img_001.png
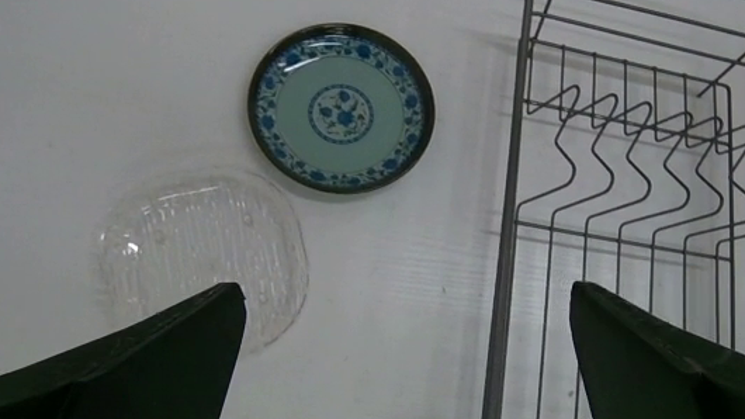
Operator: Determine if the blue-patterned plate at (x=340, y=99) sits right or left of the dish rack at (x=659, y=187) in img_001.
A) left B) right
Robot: A
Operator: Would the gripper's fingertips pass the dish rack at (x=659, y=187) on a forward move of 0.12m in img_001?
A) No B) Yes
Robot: A
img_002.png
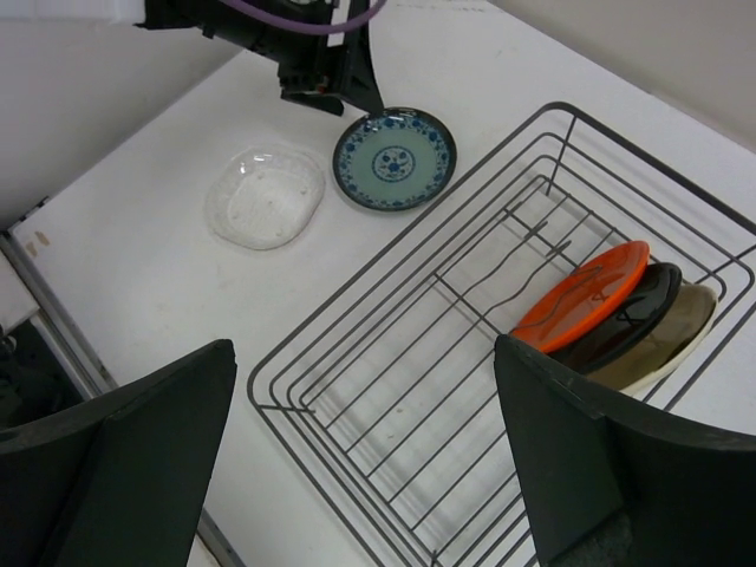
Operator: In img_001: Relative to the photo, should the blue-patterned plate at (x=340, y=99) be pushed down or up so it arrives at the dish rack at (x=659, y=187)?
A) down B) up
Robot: A
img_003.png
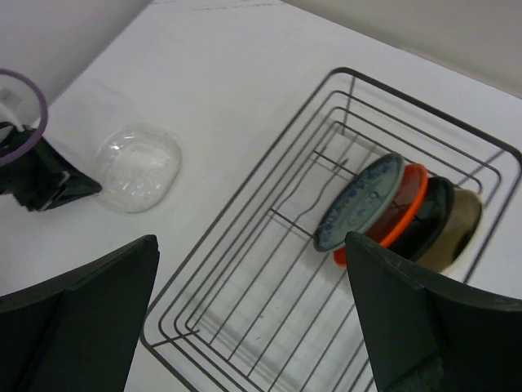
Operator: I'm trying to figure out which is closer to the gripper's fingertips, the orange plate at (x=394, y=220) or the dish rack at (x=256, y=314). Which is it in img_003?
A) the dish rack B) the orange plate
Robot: B
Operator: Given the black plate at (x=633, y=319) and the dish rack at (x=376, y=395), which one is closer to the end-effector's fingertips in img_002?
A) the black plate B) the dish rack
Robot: A
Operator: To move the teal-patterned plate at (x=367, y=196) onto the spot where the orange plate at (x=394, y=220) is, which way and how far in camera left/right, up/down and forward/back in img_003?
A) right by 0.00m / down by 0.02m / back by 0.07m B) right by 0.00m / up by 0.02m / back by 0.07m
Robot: A
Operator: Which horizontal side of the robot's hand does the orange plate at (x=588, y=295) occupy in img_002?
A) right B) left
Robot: A
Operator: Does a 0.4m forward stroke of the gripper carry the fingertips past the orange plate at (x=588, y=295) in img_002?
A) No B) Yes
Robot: B
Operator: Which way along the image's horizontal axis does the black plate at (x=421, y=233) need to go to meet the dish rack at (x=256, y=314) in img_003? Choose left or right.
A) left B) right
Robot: A
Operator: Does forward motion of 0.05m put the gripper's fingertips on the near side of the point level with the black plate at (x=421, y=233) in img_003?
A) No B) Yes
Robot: B
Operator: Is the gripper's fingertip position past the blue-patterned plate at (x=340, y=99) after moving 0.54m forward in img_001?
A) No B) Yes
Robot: B
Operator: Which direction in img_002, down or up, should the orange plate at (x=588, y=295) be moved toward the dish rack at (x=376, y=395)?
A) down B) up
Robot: A
